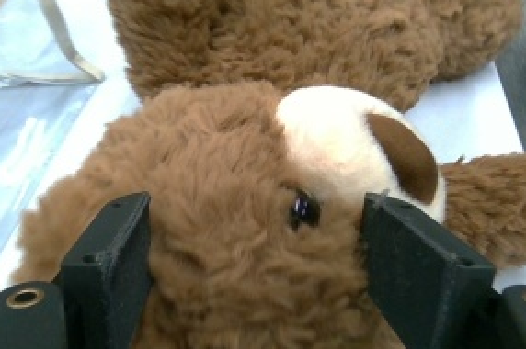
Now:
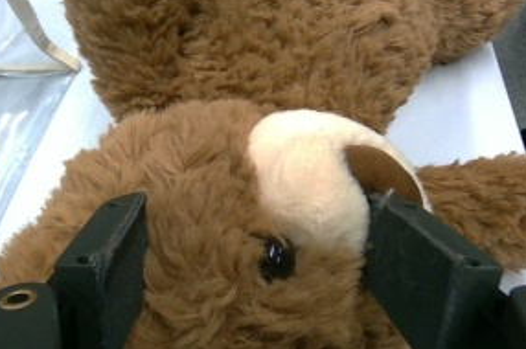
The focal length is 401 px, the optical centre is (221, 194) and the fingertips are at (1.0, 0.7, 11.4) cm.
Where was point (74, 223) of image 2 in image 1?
[110, 172]
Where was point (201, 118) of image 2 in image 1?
[232, 92]
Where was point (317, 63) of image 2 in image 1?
[336, 57]
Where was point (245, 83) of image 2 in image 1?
[270, 71]
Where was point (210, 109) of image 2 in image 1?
[239, 86]
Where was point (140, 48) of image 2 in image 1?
[175, 36]
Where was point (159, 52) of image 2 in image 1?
[191, 41]
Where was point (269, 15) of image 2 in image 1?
[293, 14]
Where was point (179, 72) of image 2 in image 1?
[208, 62]
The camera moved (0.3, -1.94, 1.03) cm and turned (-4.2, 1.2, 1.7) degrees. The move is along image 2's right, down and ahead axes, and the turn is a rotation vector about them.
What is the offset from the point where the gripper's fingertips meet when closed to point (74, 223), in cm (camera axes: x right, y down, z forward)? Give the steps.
Same point in image 1: (110, 172)
Lens distortion: small
Corrected for the turn = (110, 172) rotated by (4.2, -1.2, -1.7) degrees = (99, 146)
Parallax in y = 146 − 223 = -77 px
Pixels from centre = 146 − 194 = -48 px
Depth = (focal length × move down − pixels from centre × move ahead) ÷ parallax = (401 × (-1.94) − (-48) × 1.03) ÷ (-77) = (-777.94 − (-49.44)) ÷ (-77) = -728.5 ÷ (-77) = 9.5 cm
Right of the camera = (x − centre x) × depth ÷ focal length = (74 − 221) × 9.5 ÷ 401 = -3.5 cm
Down from the camera = (y − centre y) × depth ÷ focal length = (223 − 194) × 9.5 ÷ 401 = 0.7 cm
Offset = (right, down, depth) − fingertips = (-3.5, 0.7, 9.5) − (1.0, 0.7, 11.4) = (-4.5, 0.0, -1.9) cm
Between the fingers? maybe
